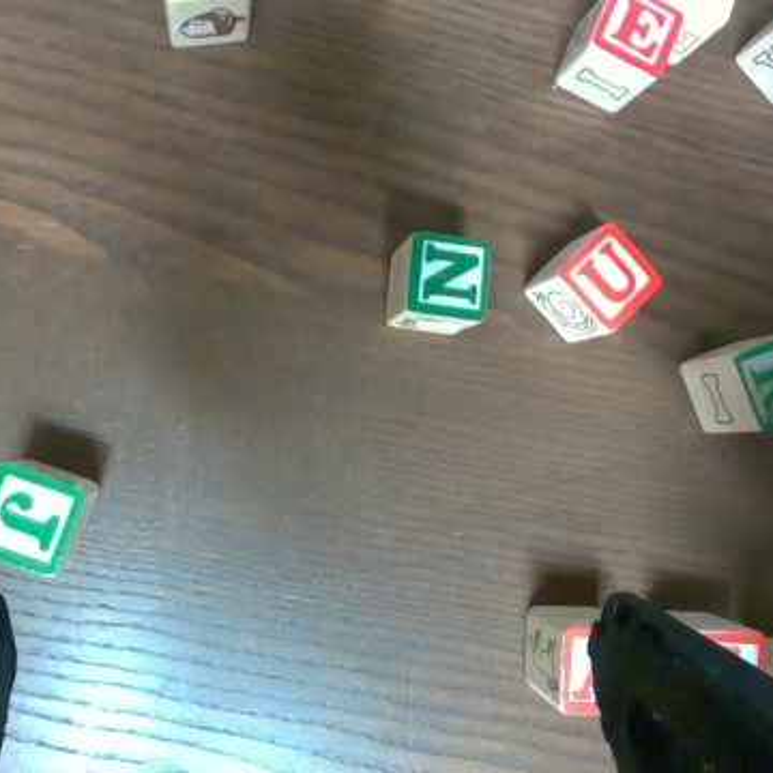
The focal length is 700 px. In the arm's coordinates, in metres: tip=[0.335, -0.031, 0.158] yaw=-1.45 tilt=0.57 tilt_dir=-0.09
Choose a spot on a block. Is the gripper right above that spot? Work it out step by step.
Block: at (41, 497)
Going straight down, the gripper lands at: (235, 521)
Offset right in the image ≈ -0.063 m
Offset up in the image ≈ 0.011 m
Image right, in the arm's axes = (cos(yaw), sin(yaw)) = (cos(-1.45), sin(-1.45)) = (0.121, -0.993)
Image up, in the arm's axes = (-sin(yaw), cos(yaw)) = (0.993, 0.121)
Move = offset right · image right + offset up · image up = -0.063 · (0.121, -0.993) + 0.011 · (0.993, 0.121) = (0.003, 0.064) m
Target = tip + move = (0.335, -0.031) + (0.003, 0.064) = (0.338, 0.033) m
Distance to move = √(0.003² + 0.064²) = 0.064 m
Lined up (within 0.02 m)? 0.064 ≥ 0.02, so no
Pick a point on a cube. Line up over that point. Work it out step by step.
Cube: at (752, 387)
Going straight down, the gripper lands at: (235, 521)
Offset right in the image ≈ 0.186 m
Offset up in the image ≈ 0.051 m
Image right, in the arm's axes = (cos(yaw), sin(yaw)) = (cos(-1.45), sin(-1.45)) = (0.121, -0.993)
Image up, in the arm's axes = (-sin(yaw), cos(yaw)) = (0.993, 0.121)
Move = offset right · image right + offset up · image up = 0.186 · (0.121, -0.993) + 0.051 · (0.993, 0.121) = (0.073, -0.179) m
Target = tip + move = (0.335, -0.031) + (0.073, -0.179) = (0.408, -0.210) m
Distance to move = √(0.073² + (-0.179)²) = 0.193 m
Already lined up (within 0.02 m)? 0.193 ≥ 0.02, so no
